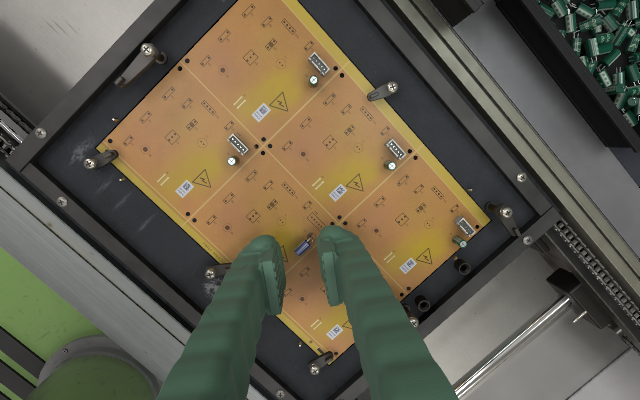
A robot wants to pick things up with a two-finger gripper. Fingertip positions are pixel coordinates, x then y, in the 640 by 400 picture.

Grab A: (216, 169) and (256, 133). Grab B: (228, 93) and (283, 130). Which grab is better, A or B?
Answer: A

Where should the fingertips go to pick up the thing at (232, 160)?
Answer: [[229, 118], [239, 180]]

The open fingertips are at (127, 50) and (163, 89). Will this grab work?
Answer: Yes

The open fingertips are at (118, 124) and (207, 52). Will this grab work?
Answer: No

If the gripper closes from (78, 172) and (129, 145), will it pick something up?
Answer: Yes

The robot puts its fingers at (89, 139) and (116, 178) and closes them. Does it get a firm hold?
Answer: Yes

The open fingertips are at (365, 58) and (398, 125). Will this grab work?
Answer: Yes

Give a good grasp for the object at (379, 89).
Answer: [[373, 71], [389, 113]]

